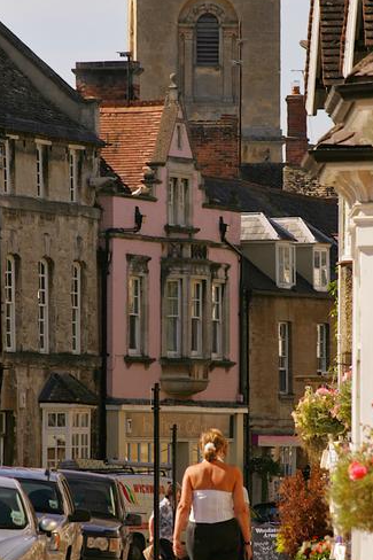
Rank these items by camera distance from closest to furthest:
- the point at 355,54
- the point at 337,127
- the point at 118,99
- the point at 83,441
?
the point at 337,127 → the point at 355,54 → the point at 83,441 → the point at 118,99

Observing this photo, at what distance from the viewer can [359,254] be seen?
16814 mm

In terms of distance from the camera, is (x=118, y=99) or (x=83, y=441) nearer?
(x=83, y=441)

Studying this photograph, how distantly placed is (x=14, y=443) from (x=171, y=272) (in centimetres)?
914

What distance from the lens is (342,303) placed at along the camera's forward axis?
2780 cm

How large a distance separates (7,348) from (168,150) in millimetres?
9666

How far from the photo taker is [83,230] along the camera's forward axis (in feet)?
207

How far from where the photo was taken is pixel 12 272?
60121 millimetres

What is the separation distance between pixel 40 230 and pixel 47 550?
3638cm

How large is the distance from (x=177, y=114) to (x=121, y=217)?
4514 mm

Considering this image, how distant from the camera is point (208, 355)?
67955 mm

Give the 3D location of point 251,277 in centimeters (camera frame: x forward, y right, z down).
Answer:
(7186, 196, -9)

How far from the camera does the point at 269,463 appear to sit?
69.8 m

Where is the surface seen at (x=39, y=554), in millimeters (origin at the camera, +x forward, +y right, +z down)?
(24324, -1484, 2778)

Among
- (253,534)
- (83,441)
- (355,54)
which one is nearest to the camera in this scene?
(355,54)

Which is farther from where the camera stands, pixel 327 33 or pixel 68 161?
pixel 68 161

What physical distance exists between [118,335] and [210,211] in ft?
21.1

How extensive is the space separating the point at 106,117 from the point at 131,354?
8.06 metres

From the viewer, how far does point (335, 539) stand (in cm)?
2174

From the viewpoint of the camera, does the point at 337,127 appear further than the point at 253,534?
No

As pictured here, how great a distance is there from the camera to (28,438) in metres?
60.2

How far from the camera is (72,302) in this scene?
2470 inches

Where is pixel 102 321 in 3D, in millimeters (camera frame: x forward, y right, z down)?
(63981, -2229, 1115)
